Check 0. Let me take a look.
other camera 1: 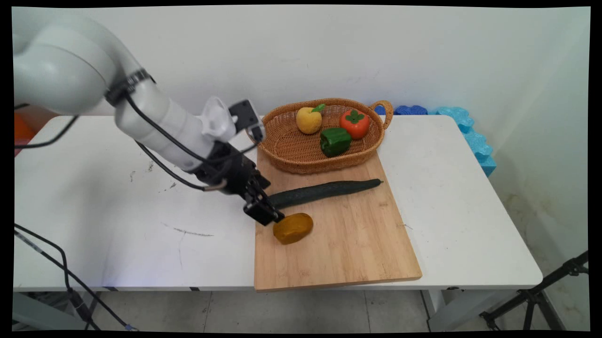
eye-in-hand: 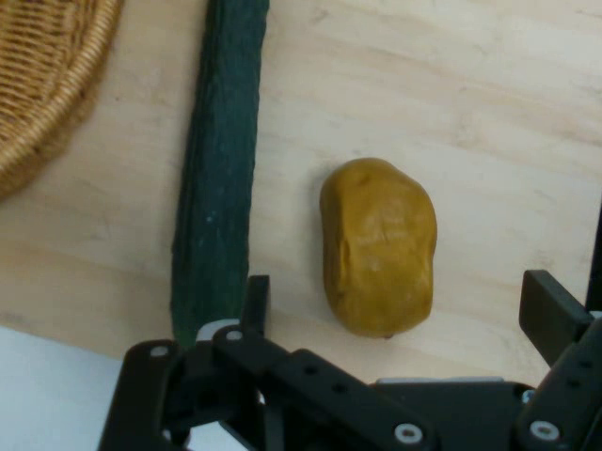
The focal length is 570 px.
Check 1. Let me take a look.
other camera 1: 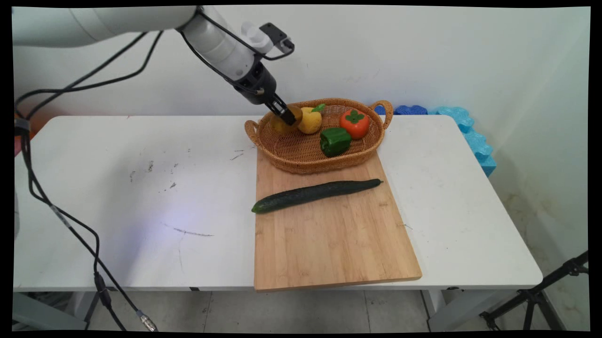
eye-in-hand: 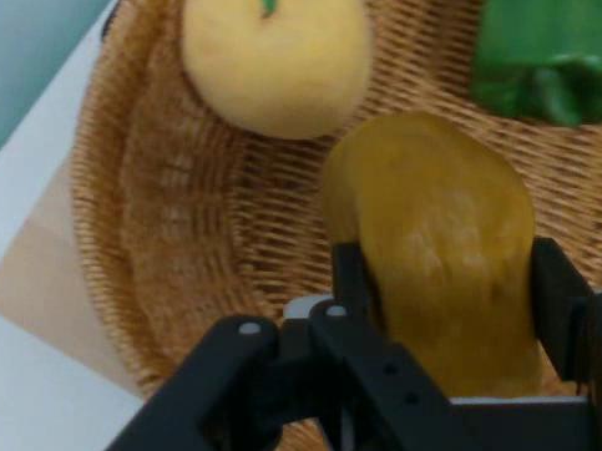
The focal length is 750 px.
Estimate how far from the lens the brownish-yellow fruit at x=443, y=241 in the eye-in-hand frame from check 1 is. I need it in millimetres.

177 millimeters or so.

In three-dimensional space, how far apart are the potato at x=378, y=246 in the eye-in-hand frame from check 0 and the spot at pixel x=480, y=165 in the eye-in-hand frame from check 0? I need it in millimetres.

Roughly 102 millimeters in a straight line.

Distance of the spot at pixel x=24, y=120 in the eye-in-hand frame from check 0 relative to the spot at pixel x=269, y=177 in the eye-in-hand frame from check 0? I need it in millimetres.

Roughly 141 millimeters.

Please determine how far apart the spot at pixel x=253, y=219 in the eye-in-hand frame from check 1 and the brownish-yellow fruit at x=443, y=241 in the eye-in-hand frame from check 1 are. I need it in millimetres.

Just about 177 millimeters.

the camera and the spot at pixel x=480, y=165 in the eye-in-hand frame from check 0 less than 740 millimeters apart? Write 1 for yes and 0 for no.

1

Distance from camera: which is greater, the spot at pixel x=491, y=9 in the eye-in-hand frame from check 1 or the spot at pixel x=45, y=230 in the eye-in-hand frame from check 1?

It's the spot at pixel x=45, y=230 in the eye-in-hand frame from check 1.

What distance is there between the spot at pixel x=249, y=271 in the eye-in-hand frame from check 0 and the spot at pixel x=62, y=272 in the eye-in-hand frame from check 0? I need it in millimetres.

Just about 100 millimeters.

